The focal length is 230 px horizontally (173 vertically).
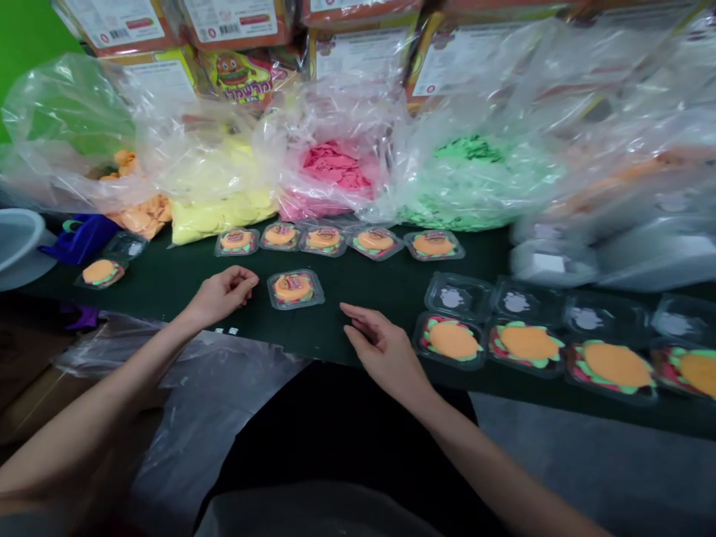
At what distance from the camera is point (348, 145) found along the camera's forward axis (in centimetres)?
49.5

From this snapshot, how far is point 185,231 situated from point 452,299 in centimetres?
52.6

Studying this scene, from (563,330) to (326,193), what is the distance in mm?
431

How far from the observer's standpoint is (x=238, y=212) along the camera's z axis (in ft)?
1.454

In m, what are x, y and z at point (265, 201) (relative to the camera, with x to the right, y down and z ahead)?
(-0.200, -0.196, 0.472)

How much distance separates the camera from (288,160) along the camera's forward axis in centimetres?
46.7

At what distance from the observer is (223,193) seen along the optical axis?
1.431 feet

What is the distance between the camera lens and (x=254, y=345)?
0.707 m

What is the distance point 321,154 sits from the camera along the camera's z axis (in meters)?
0.545

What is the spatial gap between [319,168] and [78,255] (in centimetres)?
59.0

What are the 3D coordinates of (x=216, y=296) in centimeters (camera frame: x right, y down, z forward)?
(-19.1, 5.1, 27.6)

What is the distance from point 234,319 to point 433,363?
1.015 feet

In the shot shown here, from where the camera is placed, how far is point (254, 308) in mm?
374

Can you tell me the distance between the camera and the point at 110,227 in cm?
38.9

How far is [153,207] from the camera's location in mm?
422

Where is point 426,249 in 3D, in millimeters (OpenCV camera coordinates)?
(109, -44, 461)

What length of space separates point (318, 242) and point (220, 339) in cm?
61.6

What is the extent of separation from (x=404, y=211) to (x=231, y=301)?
15.60 inches
